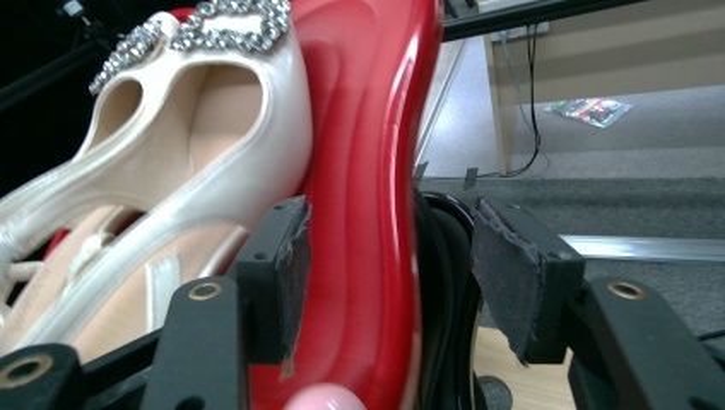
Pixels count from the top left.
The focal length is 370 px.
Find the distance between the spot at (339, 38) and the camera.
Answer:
21.9 centimeters
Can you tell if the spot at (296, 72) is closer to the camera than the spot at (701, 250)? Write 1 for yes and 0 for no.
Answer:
1
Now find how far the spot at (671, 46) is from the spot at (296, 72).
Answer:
135.1 centimeters
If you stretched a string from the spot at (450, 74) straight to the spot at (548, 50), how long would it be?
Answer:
130.8 centimeters
